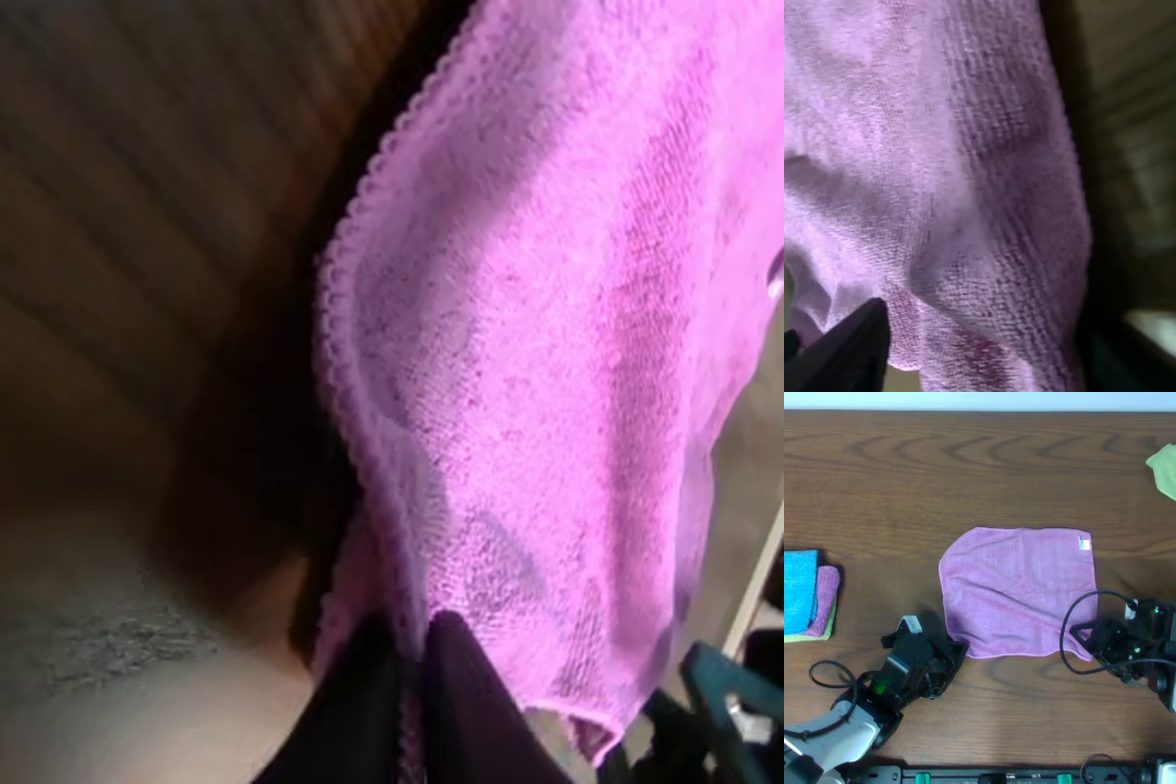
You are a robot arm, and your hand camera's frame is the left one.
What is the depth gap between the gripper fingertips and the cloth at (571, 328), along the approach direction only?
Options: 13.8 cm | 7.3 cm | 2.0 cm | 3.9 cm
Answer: 7.3 cm
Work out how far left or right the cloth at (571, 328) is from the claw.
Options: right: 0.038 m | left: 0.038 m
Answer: right: 0.038 m
